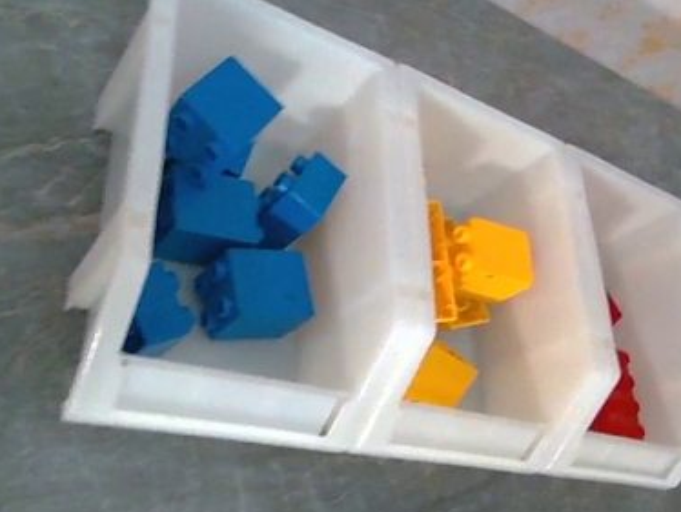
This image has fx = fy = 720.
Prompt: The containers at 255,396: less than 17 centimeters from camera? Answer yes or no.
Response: No.

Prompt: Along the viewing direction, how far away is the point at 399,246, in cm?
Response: 30.4 centimeters, roughly.

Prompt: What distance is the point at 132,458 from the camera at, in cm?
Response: Looks like 28.4 centimeters.

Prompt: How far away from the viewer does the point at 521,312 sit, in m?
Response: Estimated at 0.395 meters.

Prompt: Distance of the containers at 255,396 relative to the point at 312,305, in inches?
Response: It comes to 2.3 inches.

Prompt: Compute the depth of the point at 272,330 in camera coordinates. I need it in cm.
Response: About 32.6 centimeters from the camera.

